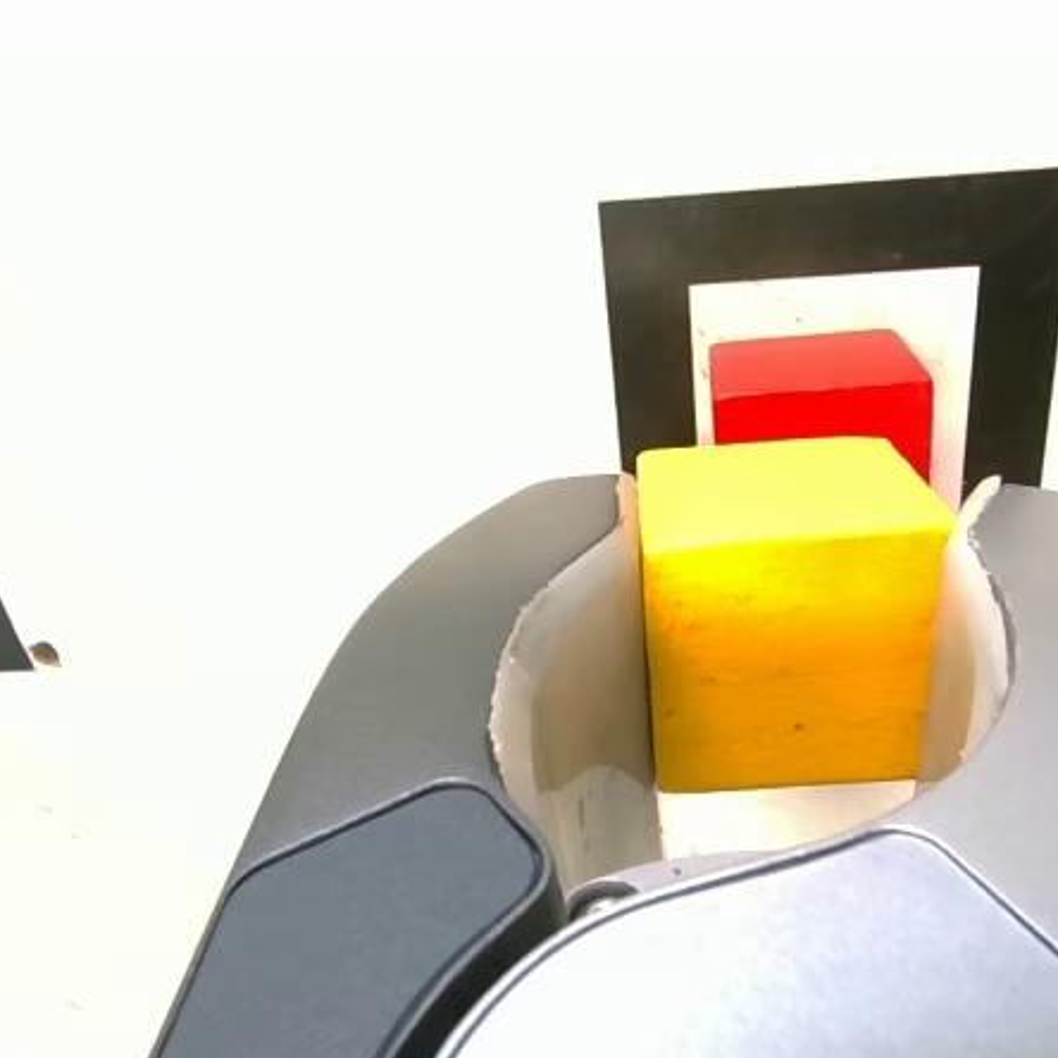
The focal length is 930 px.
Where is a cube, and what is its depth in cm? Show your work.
Position in the image: (859, 382)
Endpoints: (713, 405), (932, 405)
Size in pixels = 932 - 713 = 219 px
Real size ≈ 4.0 cm
Depth = focal length × real size / size in pixels = 930 × 4.0 / 219 = 17.0 cm
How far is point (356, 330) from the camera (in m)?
0.209
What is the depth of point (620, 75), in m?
0.183
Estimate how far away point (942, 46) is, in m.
0.177
